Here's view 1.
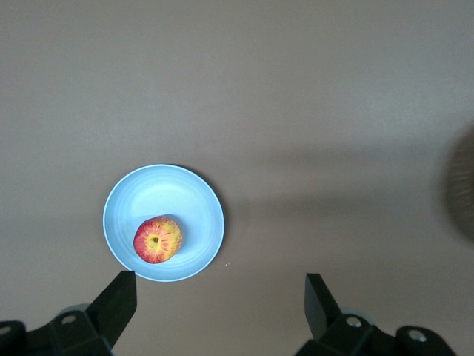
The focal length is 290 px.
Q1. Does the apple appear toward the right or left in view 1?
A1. Left.

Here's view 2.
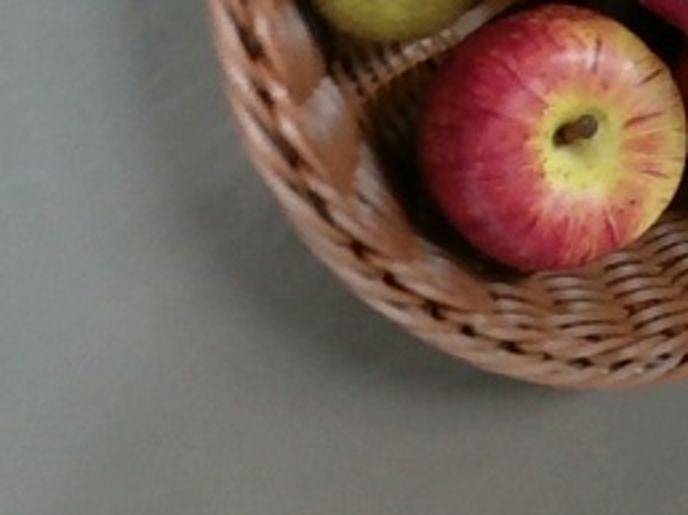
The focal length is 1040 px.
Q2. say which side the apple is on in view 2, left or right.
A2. Right.

